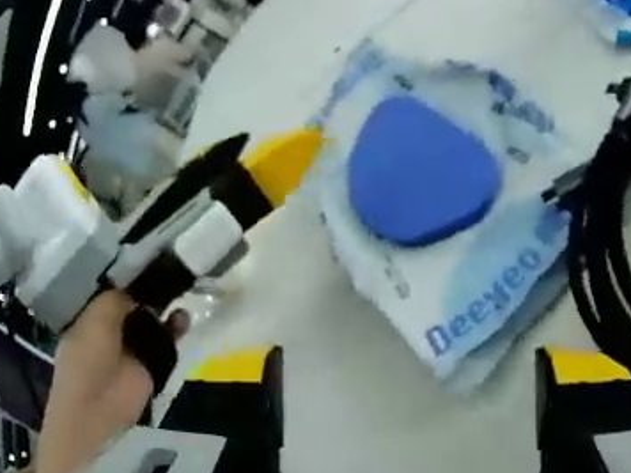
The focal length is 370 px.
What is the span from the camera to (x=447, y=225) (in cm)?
16.2

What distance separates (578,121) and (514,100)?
0.116 feet

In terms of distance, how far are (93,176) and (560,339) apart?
523.6 centimetres

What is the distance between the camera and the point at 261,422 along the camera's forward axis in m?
0.079

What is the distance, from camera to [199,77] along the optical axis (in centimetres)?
264.5

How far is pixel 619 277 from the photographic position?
0.299 ft

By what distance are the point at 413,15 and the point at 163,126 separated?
112.38 inches

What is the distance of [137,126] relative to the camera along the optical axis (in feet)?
8.308

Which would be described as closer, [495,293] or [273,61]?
[495,293]

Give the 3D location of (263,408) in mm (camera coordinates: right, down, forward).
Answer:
(-14, 41, 83)

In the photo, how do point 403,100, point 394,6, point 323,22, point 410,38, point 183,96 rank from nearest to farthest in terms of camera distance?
point 403,100 → point 410,38 → point 394,6 → point 323,22 → point 183,96

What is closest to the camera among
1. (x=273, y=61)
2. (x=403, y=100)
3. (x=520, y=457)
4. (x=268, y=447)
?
(x=268, y=447)

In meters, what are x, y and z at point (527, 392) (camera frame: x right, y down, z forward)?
(0.076, 0.063, 0.119)

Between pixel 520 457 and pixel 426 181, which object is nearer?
pixel 520 457

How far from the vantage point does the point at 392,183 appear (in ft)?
0.642

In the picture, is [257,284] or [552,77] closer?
[552,77]

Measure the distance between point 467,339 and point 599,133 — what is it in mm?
102

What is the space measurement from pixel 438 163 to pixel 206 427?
154mm

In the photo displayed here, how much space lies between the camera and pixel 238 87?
60.4cm

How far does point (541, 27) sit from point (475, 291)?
0.148 metres

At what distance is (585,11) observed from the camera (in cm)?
13.0

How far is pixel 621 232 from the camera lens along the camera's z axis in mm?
93

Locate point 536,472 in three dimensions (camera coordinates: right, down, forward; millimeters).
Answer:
(75, 95, 104)
